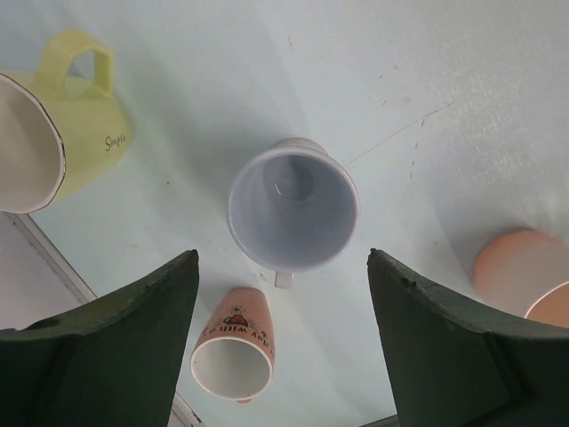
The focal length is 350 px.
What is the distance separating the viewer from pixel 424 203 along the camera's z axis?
1.034ft

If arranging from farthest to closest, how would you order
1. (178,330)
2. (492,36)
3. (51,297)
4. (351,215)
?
1. (51,297)
2. (492,36)
3. (351,215)
4. (178,330)

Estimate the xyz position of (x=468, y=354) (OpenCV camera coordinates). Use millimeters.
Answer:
(36, 28, 67)

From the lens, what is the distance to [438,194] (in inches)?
12.27

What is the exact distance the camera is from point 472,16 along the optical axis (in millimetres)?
261

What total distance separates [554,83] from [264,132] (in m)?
0.237

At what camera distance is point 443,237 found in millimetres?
326

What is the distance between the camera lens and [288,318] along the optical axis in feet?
1.205

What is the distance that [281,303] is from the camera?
1.185 ft

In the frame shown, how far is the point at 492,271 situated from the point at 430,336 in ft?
0.859

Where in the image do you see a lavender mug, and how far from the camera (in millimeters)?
[293, 208], 292 millimeters

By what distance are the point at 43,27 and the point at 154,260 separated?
21.7cm

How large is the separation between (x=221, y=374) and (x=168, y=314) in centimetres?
22.1

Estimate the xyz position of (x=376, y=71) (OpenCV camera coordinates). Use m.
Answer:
(0.073, -0.113, 0.278)

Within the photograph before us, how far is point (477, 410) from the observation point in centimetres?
6.8

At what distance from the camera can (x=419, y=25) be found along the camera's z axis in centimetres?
26.5

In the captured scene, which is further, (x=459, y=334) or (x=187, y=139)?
(x=187, y=139)
